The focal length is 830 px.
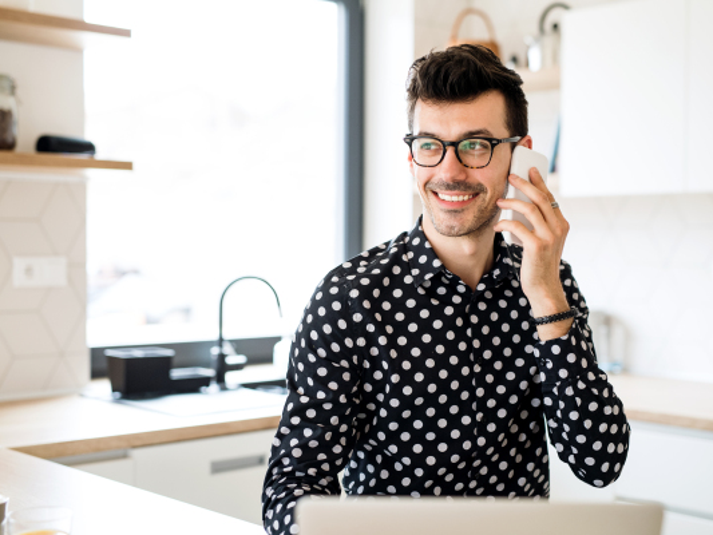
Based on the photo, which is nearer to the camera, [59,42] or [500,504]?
[500,504]

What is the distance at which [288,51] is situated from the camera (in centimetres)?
349

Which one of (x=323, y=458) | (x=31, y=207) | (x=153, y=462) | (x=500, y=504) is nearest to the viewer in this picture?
(x=500, y=504)

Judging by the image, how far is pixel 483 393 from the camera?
1.47m

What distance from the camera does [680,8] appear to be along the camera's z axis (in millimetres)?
2632

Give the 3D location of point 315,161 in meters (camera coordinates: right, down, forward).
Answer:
(-0.18, -0.46, 3.62)

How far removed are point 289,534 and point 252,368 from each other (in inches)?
79.8

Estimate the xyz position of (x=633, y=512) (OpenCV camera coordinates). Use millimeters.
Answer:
(262, 232, 784)

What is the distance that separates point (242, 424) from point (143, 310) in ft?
3.07

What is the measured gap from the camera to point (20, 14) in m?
2.24

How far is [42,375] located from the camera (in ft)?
8.55

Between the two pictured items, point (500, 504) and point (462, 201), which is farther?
point (462, 201)

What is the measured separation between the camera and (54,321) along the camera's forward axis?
2.63 m

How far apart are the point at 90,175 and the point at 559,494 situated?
1806 millimetres

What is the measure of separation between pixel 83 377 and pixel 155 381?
266 mm

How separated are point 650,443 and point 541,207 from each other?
132cm

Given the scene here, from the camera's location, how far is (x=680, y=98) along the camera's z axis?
2.63 metres

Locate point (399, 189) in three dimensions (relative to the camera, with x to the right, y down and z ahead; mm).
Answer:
(183, -334, 3537)

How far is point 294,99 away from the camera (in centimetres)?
353

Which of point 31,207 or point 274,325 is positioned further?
point 274,325

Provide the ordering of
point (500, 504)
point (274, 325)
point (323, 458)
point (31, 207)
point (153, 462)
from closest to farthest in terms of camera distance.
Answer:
point (500, 504) < point (323, 458) < point (153, 462) < point (31, 207) < point (274, 325)

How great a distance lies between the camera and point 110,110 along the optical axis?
9.70 ft

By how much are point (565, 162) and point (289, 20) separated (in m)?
1.35
